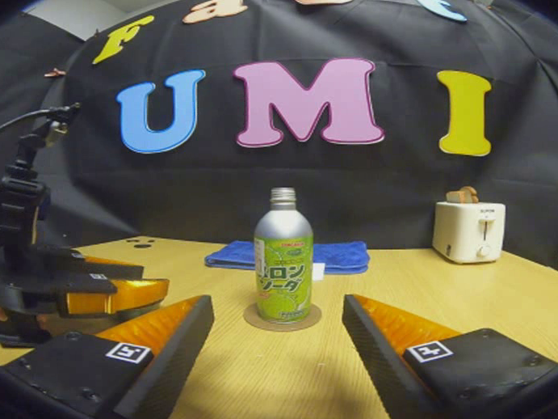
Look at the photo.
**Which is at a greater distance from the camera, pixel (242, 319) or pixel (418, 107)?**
Pixel (418, 107)

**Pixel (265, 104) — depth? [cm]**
60 cm

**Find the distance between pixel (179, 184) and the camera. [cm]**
70 cm

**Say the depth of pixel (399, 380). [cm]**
6 cm

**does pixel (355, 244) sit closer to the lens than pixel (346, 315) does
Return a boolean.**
False

